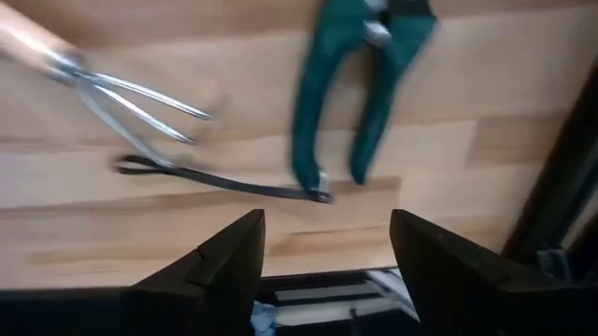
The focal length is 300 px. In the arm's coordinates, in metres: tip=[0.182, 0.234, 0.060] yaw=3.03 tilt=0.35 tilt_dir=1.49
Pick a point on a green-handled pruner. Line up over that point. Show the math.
Green-handled pruner: at (381, 107)
Spot straight below the gripper: (323, 116)
Offset right in the image ≈ 0.027 m
Offset up in the image ≈ 0.012 m
Image right, in the arm's axes = (cos(yaw), sin(yaw)) = (cos(3.03), sin(3.03)) = (-0.994, 0.111)
Image up, in the arm's axes = (-sin(yaw), cos(yaw)) = (-0.111, -0.994)
Move = offset right * image right + offset up * image up = 0.027 * (-0.994, 0.111) + 0.012 * (-0.111, -0.994) = (-0.028, -0.009) m
New position = tip + move = (0.182, 0.234) + (-0.028, -0.009) = (0.154, 0.225) m
Distance to move = sqrt((-0.028)^2 + (-0.009)^2) = 0.029 m
Already lined up (within 0.02 m)? 0.029 >= 0.02, so no
